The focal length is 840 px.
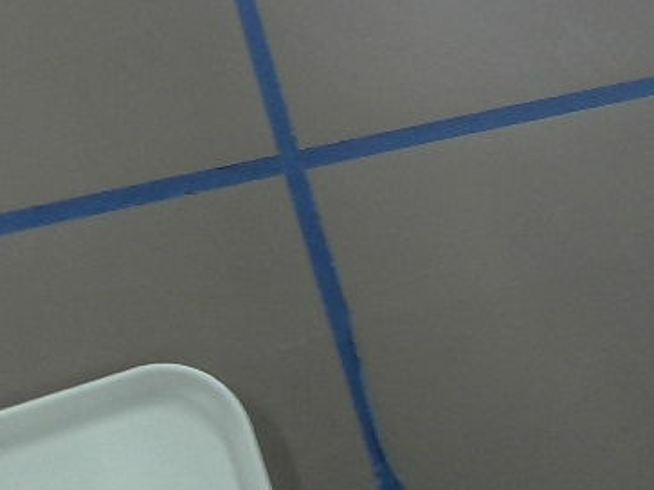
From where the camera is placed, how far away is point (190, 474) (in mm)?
329

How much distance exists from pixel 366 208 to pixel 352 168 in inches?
0.80

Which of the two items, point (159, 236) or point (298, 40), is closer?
point (159, 236)

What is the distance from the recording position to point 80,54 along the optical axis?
0.392 m

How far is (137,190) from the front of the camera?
0.370 metres

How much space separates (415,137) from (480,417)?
0.129 metres

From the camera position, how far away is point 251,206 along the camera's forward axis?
37.0 cm

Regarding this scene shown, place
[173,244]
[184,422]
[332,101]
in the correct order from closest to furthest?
1. [184,422]
2. [173,244]
3. [332,101]

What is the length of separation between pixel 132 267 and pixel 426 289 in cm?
12.5

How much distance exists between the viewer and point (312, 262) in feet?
1.192

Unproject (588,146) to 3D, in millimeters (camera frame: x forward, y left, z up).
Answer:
(391, -124, 46)

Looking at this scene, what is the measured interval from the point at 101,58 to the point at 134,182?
0.218 ft

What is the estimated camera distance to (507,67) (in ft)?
1.325

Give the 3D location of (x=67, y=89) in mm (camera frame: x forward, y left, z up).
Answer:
(385, 119, 71)

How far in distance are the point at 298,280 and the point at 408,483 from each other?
94 mm

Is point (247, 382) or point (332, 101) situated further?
point (332, 101)

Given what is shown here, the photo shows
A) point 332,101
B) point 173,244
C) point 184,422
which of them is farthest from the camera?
point 332,101

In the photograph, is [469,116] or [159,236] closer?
[159,236]

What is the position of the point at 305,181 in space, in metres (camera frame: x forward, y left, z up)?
(0.376, 0.010, 0.029)

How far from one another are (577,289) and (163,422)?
18.4cm

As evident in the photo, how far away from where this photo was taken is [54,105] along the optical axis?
0.382 metres

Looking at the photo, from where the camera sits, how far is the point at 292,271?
36.1 centimetres

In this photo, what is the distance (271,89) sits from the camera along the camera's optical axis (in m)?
0.392
